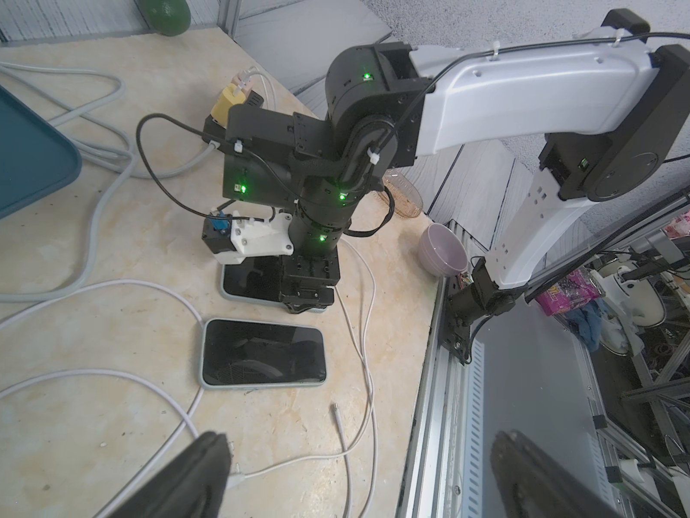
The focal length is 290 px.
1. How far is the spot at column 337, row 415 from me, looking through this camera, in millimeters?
348
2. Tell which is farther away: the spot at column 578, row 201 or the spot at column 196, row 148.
spot at column 196, row 148
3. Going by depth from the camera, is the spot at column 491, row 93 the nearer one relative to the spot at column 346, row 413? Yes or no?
yes
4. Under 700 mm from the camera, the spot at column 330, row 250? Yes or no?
yes
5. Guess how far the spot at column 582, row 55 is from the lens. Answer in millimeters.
211
